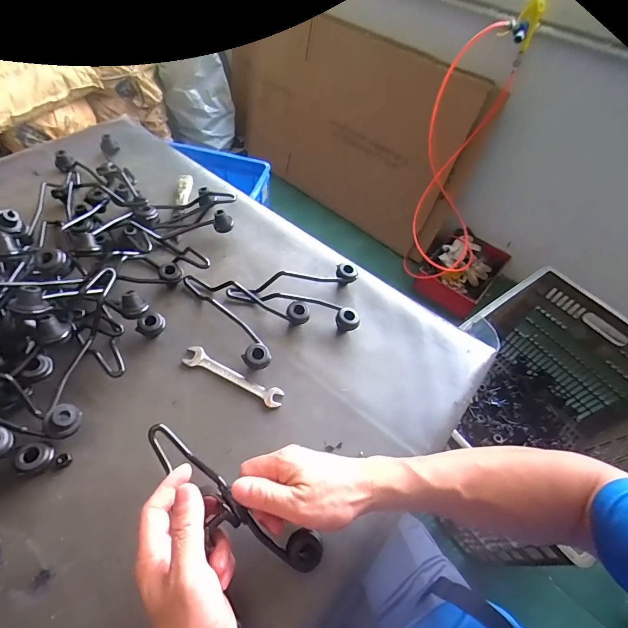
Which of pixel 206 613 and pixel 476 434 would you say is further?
pixel 476 434

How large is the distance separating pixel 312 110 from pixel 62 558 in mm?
1787

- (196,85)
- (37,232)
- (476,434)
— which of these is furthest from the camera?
(196,85)

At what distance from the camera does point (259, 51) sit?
1779mm

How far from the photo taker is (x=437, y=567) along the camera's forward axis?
0.475 metres

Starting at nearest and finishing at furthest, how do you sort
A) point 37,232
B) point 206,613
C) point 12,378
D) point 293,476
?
1. point 206,613
2. point 293,476
3. point 12,378
4. point 37,232

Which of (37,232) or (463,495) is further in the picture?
(37,232)

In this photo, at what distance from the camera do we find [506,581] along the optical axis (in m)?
1.032

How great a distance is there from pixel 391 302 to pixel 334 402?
18.8cm

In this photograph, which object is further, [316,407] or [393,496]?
[316,407]

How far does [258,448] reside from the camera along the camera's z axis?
42.6cm

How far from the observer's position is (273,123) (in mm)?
1882

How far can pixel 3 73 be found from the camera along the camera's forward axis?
4.345 feet

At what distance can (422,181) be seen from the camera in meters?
1.358

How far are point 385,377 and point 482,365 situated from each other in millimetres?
144

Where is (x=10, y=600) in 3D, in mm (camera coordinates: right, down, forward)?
(-278, 262, 333)

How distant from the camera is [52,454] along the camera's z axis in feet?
1.274

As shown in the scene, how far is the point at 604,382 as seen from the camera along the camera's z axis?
1.169m

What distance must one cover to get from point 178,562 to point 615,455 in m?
1.188

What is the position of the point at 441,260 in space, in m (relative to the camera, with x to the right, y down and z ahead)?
(0.545, -0.231, 1.557)

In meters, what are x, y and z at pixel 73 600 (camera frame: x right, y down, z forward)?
(-0.221, 0.263, 0.335)

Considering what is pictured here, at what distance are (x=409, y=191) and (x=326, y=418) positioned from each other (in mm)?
1208

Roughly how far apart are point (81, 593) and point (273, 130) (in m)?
1.986
